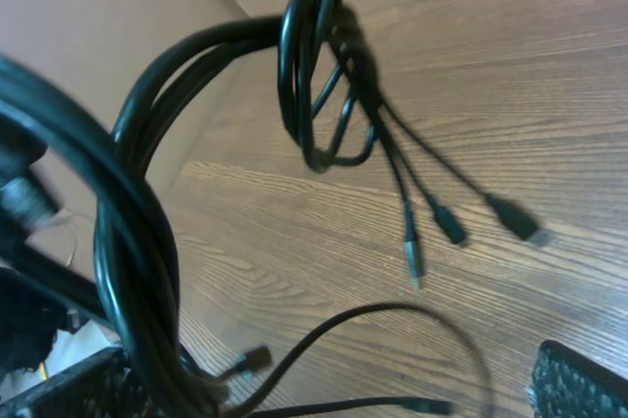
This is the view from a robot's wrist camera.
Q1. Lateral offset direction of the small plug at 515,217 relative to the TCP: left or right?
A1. My answer: right.

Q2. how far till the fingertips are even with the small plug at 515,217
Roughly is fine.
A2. I'd say 30 cm.

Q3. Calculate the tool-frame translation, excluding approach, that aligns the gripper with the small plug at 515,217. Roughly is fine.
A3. Shift 17 cm to the right and 10 cm down.

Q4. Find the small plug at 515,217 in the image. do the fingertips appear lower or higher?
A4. In the image, the fingertips appear lower than the small plug at 515,217.

